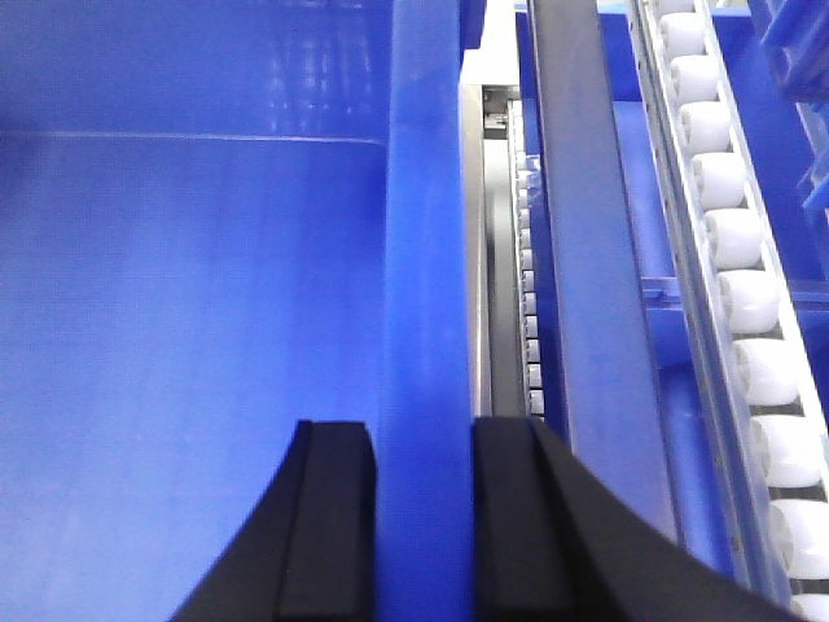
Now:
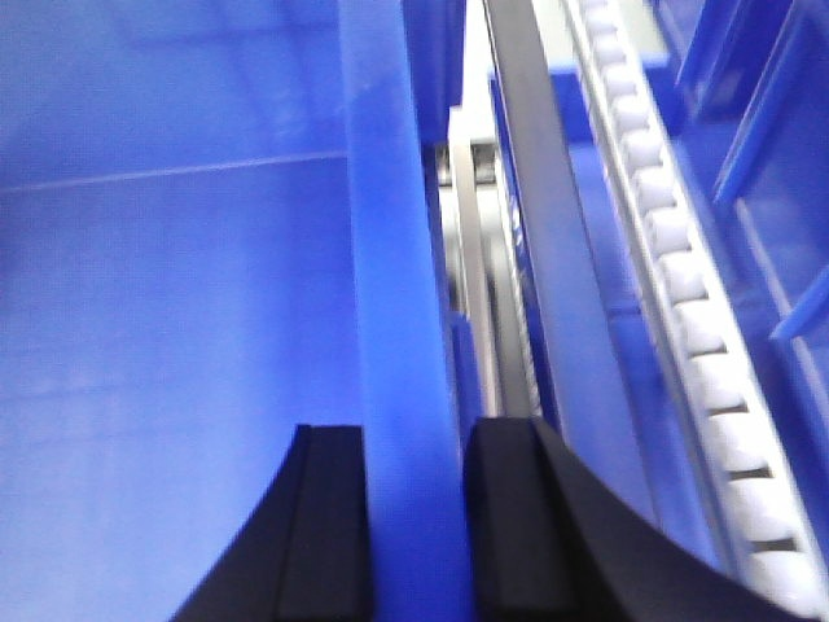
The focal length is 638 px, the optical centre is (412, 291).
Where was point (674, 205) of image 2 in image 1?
[748, 207]
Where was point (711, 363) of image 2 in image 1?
[785, 434]
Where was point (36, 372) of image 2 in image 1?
out of view
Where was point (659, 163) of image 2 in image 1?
[733, 148]
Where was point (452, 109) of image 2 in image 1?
[468, 51]
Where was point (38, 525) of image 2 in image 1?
out of view
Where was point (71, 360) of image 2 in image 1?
out of view
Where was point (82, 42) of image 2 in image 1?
out of view
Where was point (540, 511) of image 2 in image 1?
on the gripper
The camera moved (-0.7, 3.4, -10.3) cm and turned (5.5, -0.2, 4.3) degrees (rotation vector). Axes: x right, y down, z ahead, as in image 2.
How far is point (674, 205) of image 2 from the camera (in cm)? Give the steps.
Same point in image 1: (748, 207)
Lens distortion: small
Corrected for the turn = (748, 207) rotated by (-5.5, 0.2, -4.3) degrees = (743, 244)
Shift in x = 743 - 674 = 69 px
Pixels from centre = 743 - 412 = 331 px
Depth = (focal length * move right - pixels from centre * move ahead) / shift = (638 * (-0.7) - 331 * (-10.3)) / 69 = (-446.6 - (-3409.3)) / 69 = 2962.7 / 69 = 42.9 cm
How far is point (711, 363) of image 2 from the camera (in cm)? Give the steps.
Same point in image 1: (785, 434)
Lens distortion: small
Corrected for the turn = (785, 434) rotated by (-5.5, 0.2, -4.3) degrees = (809, 471)
Shift in y = 471 - 363 = 108 px
Pixels from centre = 471 - 291 = 180 px
Depth = (focal length * move down - pixels from centre * move ahead) / shift = (638 * 3.4 - 180 * (-10.3)) / 108 = (2169.2 - (-1854)) / 108 = 4023.2 / 108 = 37.3 cm
